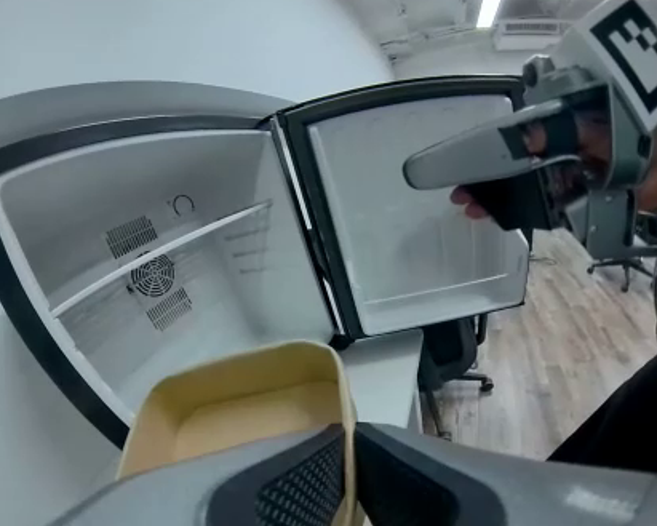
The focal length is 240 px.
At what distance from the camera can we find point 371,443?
0.252 ft

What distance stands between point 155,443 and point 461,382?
136.8 centimetres

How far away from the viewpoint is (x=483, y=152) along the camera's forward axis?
12.0cm

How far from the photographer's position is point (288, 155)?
0.398 m

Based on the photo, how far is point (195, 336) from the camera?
0.448 metres

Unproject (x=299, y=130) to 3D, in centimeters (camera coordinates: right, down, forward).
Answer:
(-4.8, -21.1, 37.2)

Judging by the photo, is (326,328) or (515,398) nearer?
(326,328)

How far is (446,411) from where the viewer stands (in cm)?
96.2

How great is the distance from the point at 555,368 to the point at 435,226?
135.7 cm

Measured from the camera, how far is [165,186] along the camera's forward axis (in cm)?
42.1

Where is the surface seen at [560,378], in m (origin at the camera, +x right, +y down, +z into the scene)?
(1.262, 0.581, 0.867)

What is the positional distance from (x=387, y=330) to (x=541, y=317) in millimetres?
1632

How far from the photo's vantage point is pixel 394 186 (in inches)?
15.54

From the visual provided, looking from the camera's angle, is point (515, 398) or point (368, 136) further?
point (515, 398)

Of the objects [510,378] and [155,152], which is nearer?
[155,152]

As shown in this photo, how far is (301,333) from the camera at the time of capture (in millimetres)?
551

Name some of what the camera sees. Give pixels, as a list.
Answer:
- rim wall [323, 395]

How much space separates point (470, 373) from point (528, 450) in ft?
1.545
